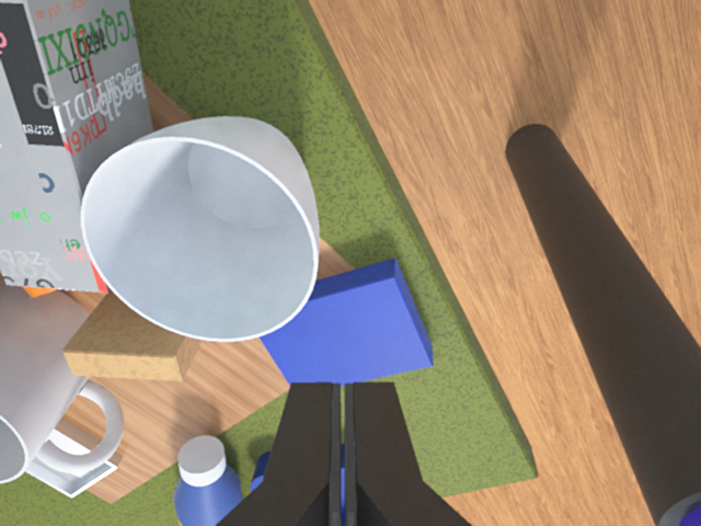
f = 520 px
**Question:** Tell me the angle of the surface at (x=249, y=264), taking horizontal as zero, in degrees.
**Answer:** 75

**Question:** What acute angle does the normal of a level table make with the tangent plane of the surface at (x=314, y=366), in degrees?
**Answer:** 90

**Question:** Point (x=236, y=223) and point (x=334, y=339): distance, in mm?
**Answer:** 83

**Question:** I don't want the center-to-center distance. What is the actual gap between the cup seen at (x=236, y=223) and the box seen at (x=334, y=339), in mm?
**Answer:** 35

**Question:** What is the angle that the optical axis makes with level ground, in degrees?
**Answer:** 56

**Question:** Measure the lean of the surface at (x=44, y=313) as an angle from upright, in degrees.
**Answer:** 0

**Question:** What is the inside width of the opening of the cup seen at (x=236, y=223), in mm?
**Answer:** 87

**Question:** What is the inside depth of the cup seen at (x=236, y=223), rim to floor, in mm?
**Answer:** 67

